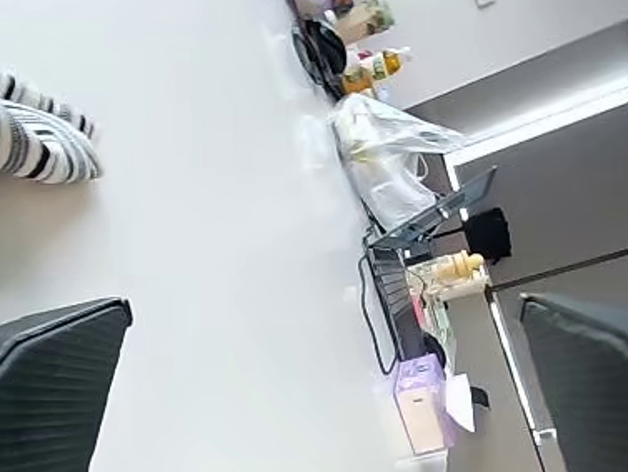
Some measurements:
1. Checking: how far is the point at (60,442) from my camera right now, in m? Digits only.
0.076
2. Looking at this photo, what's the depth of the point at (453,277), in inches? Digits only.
48.8
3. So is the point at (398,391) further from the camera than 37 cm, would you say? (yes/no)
yes
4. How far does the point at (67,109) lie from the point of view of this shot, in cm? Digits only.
24.0
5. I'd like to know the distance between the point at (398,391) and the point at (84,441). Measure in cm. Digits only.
66.1
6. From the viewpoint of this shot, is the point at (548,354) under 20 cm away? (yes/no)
yes
